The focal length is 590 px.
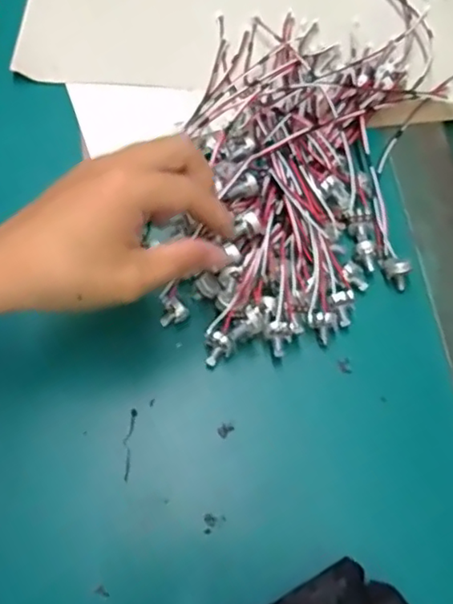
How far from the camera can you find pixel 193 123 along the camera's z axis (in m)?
0.429

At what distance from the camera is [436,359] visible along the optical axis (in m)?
0.393

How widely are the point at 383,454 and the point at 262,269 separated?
0.129m

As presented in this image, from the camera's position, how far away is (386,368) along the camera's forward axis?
38.9 cm

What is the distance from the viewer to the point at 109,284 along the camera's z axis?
27.9cm

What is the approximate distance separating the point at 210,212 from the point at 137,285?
60 mm

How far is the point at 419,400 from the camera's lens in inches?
14.98

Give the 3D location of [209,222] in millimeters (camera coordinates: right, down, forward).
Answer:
(-10, -43, 315)

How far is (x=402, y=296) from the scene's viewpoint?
406 millimetres

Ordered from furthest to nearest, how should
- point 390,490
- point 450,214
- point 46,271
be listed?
point 450,214
point 390,490
point 46,271

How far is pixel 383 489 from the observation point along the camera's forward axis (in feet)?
1.172

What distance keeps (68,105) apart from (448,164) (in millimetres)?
299

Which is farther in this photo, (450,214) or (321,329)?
(450,214)

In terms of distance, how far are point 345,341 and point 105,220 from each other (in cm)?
18.9

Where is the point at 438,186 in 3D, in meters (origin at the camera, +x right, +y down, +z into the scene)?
(0.154, -0.086, 0.444)

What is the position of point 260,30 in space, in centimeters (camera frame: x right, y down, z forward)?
(2.8, -22.7, 47.7)

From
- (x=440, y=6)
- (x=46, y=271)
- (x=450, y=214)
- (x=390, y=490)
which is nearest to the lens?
(x=46, y=271)

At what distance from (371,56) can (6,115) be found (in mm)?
293

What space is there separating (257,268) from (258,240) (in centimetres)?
1.8

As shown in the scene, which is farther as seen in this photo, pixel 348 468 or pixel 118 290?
pixel 348 468

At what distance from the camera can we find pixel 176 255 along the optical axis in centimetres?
29.8

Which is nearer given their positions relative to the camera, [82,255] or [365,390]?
[82,255]

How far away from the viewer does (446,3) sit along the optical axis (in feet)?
1.653
